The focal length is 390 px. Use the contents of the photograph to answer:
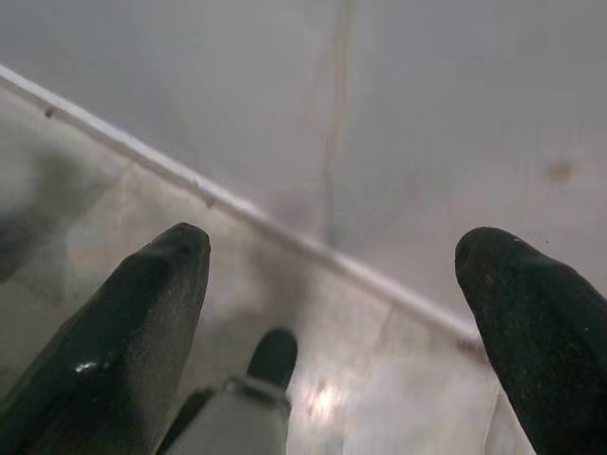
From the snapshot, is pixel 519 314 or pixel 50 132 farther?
pixel 50 132

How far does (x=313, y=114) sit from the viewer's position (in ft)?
0.982

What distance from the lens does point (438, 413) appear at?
59.7 centimetres

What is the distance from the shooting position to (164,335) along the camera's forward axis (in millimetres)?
72

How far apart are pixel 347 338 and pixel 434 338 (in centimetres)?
14.1

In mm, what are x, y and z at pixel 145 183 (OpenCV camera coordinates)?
(-277, -70, 672)

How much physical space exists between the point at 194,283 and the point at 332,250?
51.7cm

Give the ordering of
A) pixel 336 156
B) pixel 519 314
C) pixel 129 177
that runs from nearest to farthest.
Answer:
1. pixel 519 314
2. pixel 336 156
3. pixel 129 177

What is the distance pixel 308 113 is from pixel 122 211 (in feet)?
1.601

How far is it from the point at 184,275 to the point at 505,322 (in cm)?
6.6

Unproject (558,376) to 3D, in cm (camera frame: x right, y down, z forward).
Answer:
(4.2, 2.6, 6.3)

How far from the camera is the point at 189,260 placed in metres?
0.081

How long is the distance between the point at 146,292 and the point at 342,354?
59.2cm

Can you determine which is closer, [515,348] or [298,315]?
[515,348]

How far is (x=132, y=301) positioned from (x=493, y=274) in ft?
0.234

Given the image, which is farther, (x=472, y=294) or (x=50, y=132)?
(x=50, y=132)

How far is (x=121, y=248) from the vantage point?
65.0 cm

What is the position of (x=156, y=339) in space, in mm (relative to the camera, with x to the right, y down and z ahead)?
(-27, 21, 69)

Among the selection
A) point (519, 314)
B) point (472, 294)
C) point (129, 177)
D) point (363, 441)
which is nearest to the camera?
point (519, 314)

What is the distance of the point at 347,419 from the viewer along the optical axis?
1.952ft

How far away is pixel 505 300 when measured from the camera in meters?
0.077

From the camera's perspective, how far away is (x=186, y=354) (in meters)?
0.090

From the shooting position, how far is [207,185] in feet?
1.939
